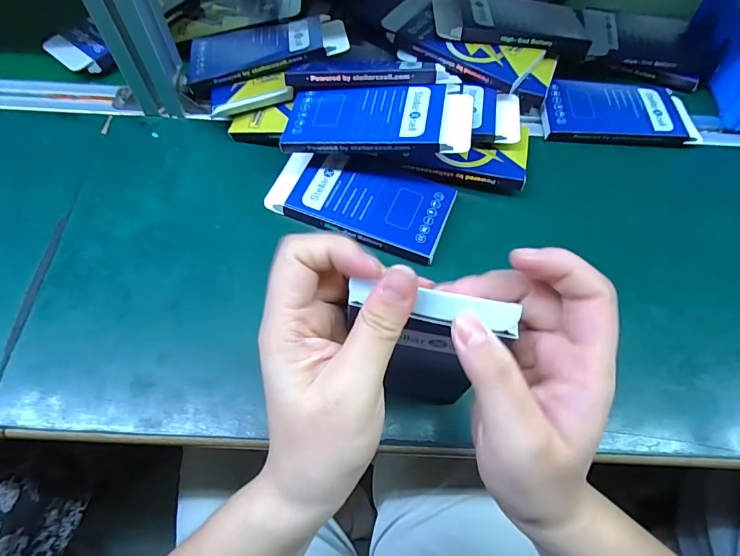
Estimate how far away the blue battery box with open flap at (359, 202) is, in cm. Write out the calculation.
Edge pixels: (281, 171), (444, 228)
Real size ≈ 15.3 cm
Apparent size = √((444 − 281)² + (228 − 171)²) = 173 px
Focal length ≈ 430 px
Depth = focal length × real size ÷ apparent size = 430 × 15.3 ÷ 173 = 38.0 cm
